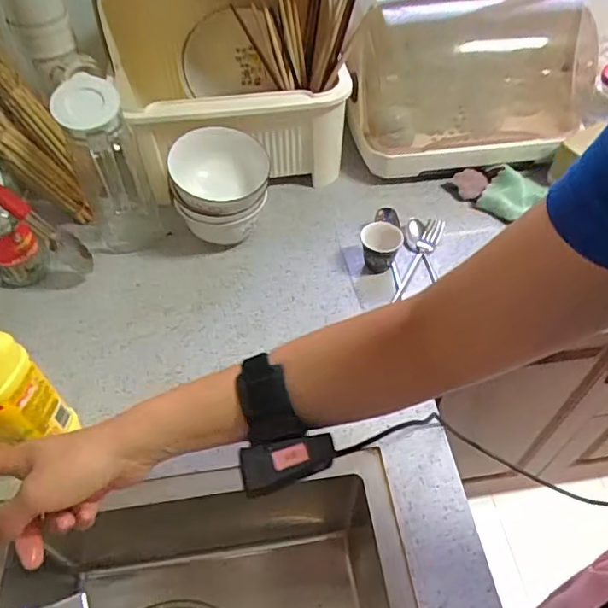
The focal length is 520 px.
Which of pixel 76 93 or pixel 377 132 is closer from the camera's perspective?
pixel 76 93

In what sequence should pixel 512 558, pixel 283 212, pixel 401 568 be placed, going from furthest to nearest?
pixel 512 558 → pixel 283 212 → pixel 401 568

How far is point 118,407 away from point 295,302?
248 mm

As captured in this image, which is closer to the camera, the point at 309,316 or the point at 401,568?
the point at 401,568

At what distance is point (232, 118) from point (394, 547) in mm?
572

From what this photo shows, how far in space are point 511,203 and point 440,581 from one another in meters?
0.538

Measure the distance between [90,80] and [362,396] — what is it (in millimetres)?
480

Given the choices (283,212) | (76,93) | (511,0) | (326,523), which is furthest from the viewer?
(511,0)

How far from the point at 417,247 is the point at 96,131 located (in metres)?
0.432

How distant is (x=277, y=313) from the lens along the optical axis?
0.670 meters

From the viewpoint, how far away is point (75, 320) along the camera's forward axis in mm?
665

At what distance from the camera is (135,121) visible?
2.237 feet

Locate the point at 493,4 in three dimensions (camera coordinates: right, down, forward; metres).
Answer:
(0.356, -0.563, 0.983)

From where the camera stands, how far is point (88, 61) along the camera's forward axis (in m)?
0.728

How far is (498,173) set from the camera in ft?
2.643

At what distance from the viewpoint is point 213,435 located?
38.3 centimetres

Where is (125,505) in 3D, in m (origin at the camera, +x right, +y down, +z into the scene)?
(-0.180, 0.204, 0.527)

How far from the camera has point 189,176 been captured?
2.240 ft

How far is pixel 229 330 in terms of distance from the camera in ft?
2.142

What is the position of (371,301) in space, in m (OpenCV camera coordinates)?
(0.089, -0.003, 0.684)

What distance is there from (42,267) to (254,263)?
0.920 ft

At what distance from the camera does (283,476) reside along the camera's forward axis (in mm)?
367

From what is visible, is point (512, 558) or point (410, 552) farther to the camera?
point (512, 558)
